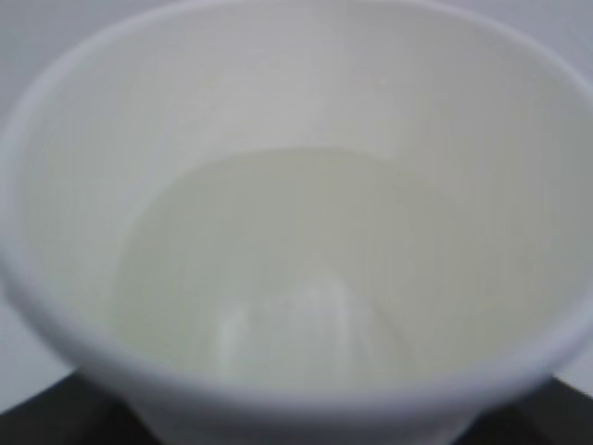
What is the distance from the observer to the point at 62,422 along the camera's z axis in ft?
0.212

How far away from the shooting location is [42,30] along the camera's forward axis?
0.269 metres

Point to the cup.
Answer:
(296, 233)
